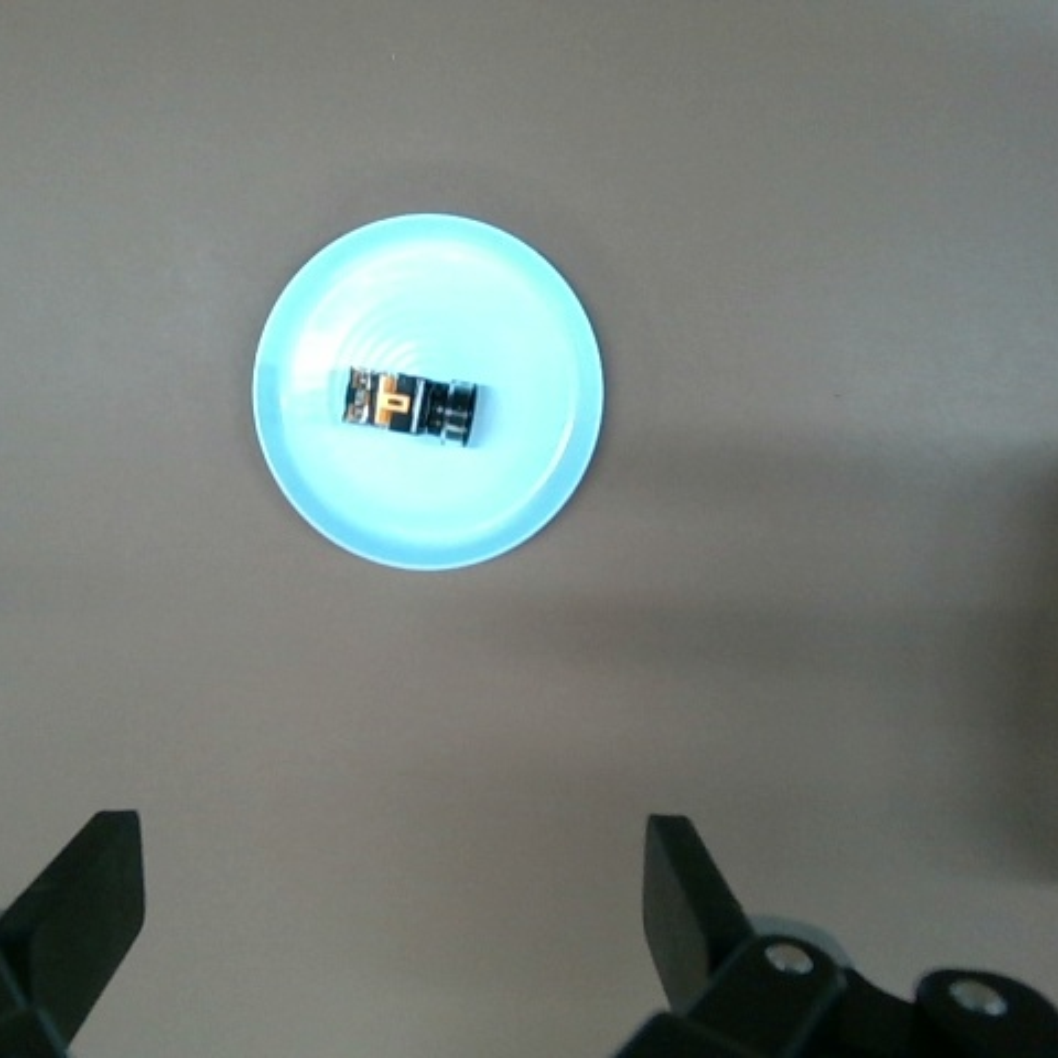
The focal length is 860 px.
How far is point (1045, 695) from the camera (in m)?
0.476
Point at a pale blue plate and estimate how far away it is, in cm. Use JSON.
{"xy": [428, 296], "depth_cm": 45.2}
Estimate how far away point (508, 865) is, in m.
0.510
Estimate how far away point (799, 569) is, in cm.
47.2
